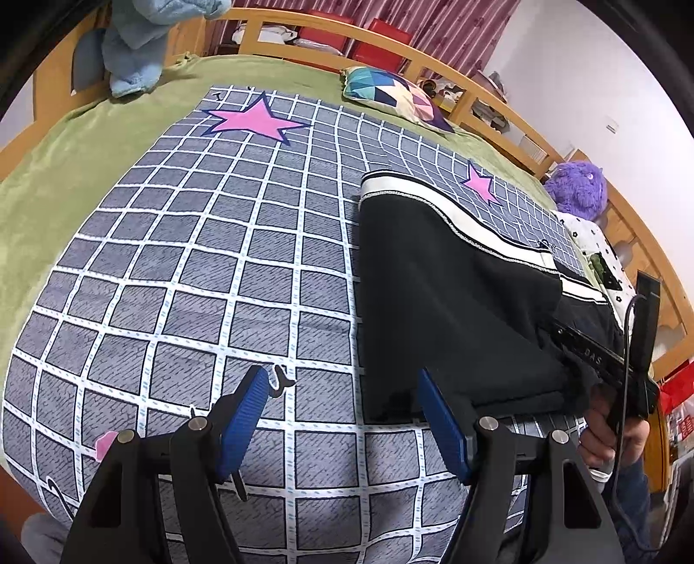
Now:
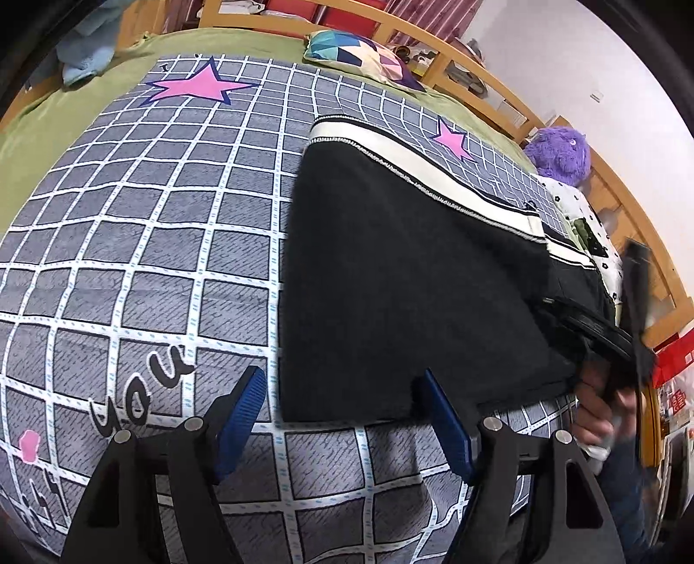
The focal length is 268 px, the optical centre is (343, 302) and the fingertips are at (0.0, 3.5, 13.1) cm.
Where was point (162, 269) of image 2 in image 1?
[261, 301]
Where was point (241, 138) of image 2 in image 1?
[306, 182]
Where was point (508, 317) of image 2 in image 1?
[522, 345]
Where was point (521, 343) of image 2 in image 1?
[535, 370]
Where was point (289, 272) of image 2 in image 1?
[364, 309]
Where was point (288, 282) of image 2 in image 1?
[364, 317]
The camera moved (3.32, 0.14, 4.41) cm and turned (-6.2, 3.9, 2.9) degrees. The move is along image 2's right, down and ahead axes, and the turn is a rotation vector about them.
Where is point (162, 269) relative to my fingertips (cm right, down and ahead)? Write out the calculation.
Match in image 1: (261, 301)
Lens distortion: too large to triangulate
Depth by eye ≈ 12.3 cm
Right of the camera ≈ -10.0 cm
Down from the camera ≈ -1.8 cm
From the fingertips = (right, down, depth) - fingertips = (-10.0, -1.8, 12.3) - (0.0, 3.5, 13.1) = (-10.0, -5.3, -0.8) cm
Would closing now pinch that exact spot? no
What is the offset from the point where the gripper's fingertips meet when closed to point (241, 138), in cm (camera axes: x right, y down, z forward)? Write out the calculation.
Match in image 1: (306, 182)
Lens distortion: too large to triangulate
Depth by eye ≈ 21.0 cm
Right of the camera ≈ -9.8 cm
Down from the camera ≈ -15.9 cm
From the fingertips = (right, down, depth) - fingertips = (-9.8, -15.9, 21.0) - (0.0, 3.5, 13.1) = (-9.8, -19.4, 7.9) cm
Would closing now pinch that exact spot? no
